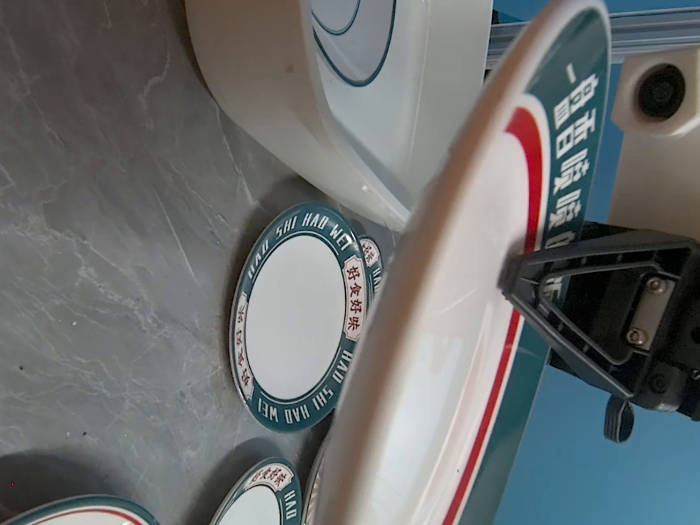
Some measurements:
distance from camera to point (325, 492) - 2.7 in
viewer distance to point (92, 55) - 8.7 in
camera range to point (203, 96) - 11.5 in
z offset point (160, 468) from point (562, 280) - 2.4 in
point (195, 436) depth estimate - 12.3 in
